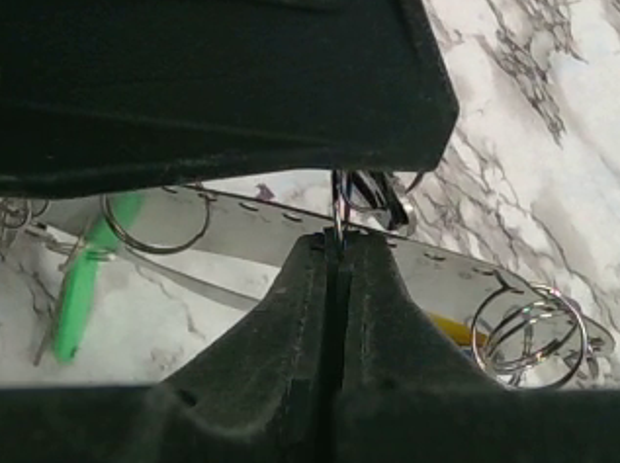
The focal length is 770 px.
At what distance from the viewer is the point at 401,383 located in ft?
0.256

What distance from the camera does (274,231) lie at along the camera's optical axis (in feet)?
1.122

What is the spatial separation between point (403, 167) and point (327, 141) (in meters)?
0.017

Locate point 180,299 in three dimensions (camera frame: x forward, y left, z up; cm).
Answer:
(32.7, 5.3, -2.7)

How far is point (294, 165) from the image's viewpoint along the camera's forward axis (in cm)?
11.1

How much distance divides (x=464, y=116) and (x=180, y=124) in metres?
0.310

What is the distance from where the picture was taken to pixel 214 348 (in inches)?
3.66

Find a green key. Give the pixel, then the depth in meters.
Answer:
[79,294], 0.313 meters

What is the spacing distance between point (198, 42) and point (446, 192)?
0.295 metres

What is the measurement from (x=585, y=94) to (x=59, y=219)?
28.6 centimetres

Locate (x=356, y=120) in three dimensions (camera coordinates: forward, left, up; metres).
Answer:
(0.113, -0.007, 0.017)

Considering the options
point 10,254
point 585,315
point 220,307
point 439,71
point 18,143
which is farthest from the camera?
point 585,315

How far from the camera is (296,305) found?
0.104 m

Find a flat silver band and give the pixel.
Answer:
(263,231)

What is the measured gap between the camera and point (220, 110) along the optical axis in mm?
101

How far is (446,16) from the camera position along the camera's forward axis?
39.7 centimetres

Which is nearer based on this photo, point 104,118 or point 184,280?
point 104,118

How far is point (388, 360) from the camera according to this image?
3.34 inches

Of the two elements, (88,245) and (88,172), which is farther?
(88,245)
